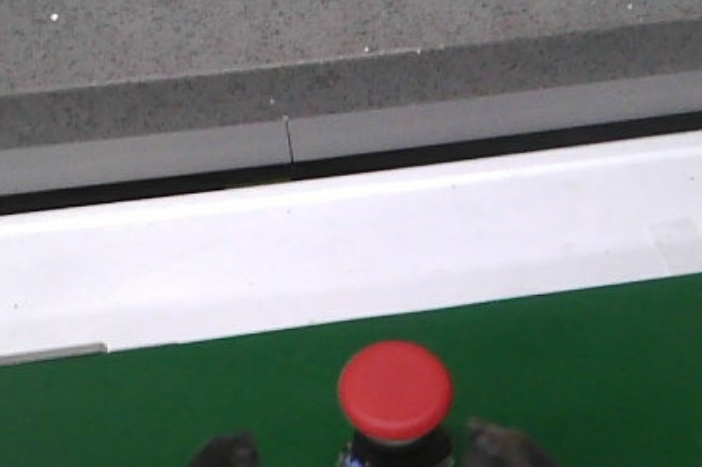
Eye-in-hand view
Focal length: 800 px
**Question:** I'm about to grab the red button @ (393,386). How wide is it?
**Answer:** Somewhere near 40 millimeters.

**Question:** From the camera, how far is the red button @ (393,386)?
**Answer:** Looks like 282 millimeters.

